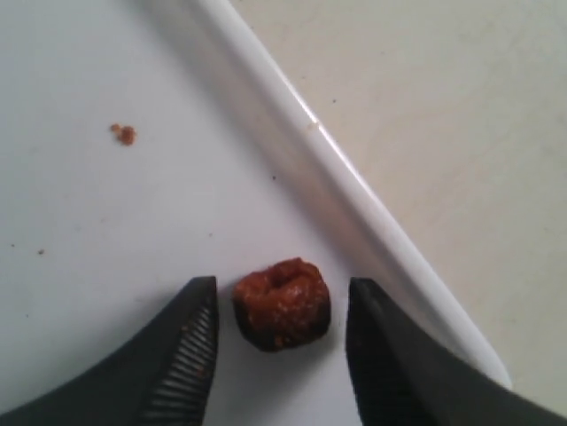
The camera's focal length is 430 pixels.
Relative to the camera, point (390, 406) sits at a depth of 3.2 in.
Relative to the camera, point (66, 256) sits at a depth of 5.1 in.
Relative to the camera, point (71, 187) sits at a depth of 5.0 in.
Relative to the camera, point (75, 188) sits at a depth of 5.0 in.
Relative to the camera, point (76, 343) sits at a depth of 5.2 in.
